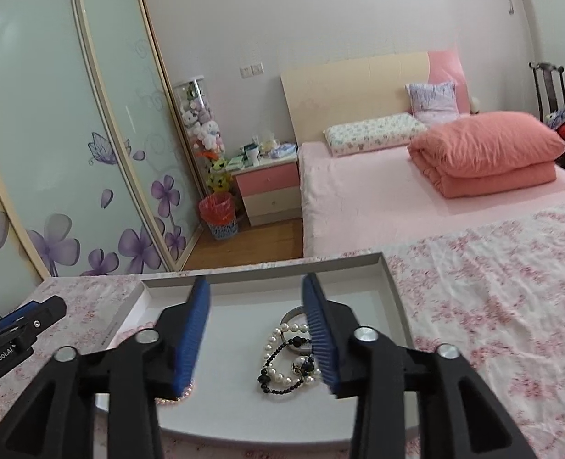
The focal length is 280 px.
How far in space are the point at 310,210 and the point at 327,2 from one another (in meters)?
1.66

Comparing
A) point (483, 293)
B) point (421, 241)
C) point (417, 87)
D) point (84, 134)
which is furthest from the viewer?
point (417, 87)

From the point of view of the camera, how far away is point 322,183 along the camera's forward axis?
4.605 feet

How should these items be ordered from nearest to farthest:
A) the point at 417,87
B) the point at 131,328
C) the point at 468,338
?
the point at 468,338 < the point at 131,328 < the point at 417,87

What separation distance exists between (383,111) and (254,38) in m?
1.11

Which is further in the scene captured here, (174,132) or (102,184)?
(174,132)

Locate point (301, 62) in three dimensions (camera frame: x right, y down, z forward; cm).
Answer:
(16.8, -123.6, 184.5)

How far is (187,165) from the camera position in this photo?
2.19 meters

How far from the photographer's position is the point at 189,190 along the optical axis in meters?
2.16

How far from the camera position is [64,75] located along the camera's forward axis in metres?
0.92

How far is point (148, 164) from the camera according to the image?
1.62 metres

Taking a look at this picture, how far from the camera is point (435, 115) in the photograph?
1680 millimetres

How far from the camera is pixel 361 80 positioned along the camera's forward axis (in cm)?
182.0

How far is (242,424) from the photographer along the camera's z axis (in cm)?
19.9

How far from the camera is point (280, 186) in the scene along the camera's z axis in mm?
1950

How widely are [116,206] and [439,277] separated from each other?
4.861 ft

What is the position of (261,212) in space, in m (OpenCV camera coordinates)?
(-0.150, -0.122, 2.064)

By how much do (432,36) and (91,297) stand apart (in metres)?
2.57

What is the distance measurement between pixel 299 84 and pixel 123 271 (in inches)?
67.12

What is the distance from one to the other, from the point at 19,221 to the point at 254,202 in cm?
154.9

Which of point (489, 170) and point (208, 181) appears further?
point (208, 181)

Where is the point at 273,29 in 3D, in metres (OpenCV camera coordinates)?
(-0.036, -1.478, 1.727)

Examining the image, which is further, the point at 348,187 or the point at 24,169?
the point at 348,187
